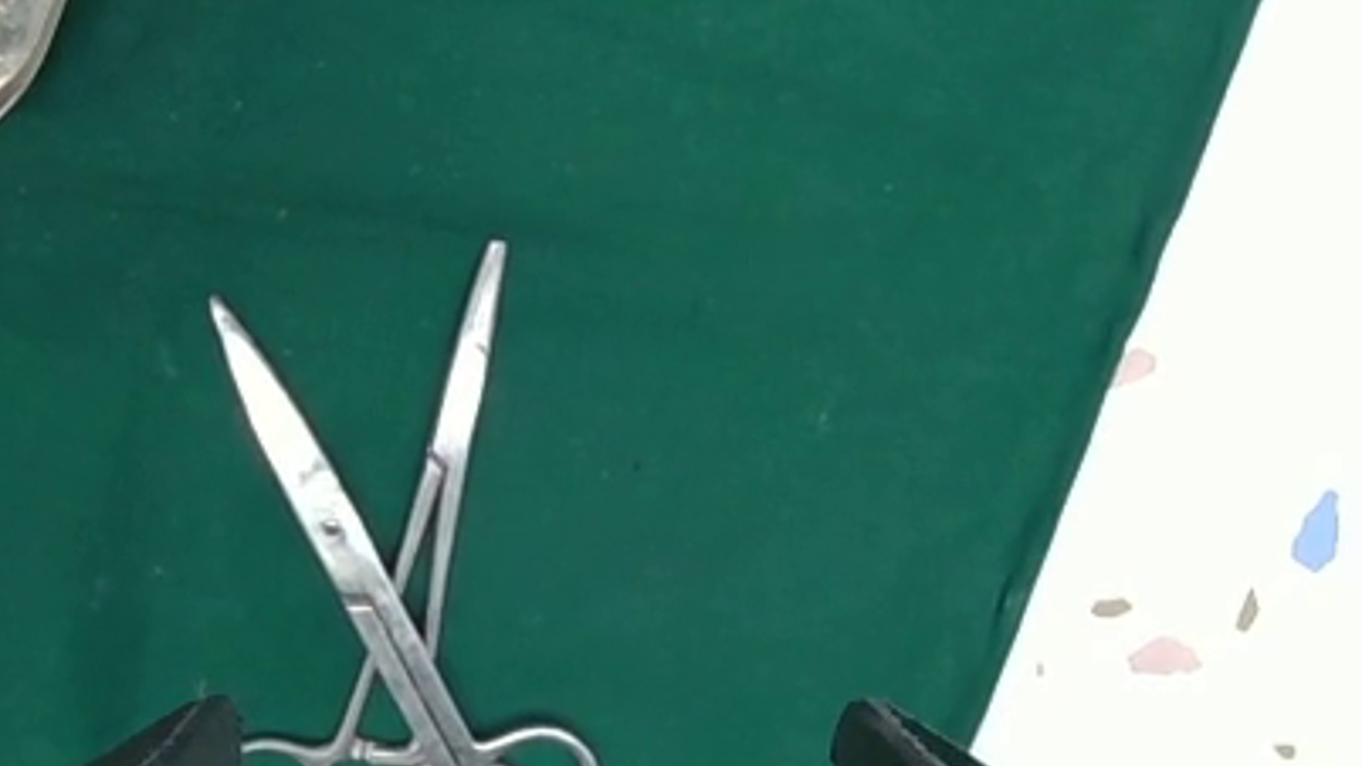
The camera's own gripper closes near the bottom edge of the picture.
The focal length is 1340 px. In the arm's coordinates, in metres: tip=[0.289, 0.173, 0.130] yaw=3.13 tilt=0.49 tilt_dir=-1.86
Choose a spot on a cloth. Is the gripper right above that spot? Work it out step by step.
Cloth: pixel (818, 59)
Where the gripper would land: (452, 425)
Gap right in the picture: about 0.067 m
Gap up in the picture: about 0.067 m
Picture right, in the arm's axes = (cos(yaw), sin(yaw)) = (cos(3.13), sin(3.13)) = (-1.000, 0.012)
Picture up, in the arm's axes = (-sin(yaw), cos(yaw)) = (-0.012, -1.000)
Move = gap right * picture right + gap up * picture up = 0.067 * (-1.000, 0.012) + 0.067 * (-0.012, -1.000) = (-0.068, -0.066) m
Target = tip + move = (0.289, 0.173) + (-0.068, -0.066) = (0.221, 0.107) m
Distance to move = sqrt((-0.068)^2 + (-0.066)^2) = 0.095 m
Lined up (within 0.02 m)? 0.095 >= 0.02, so no
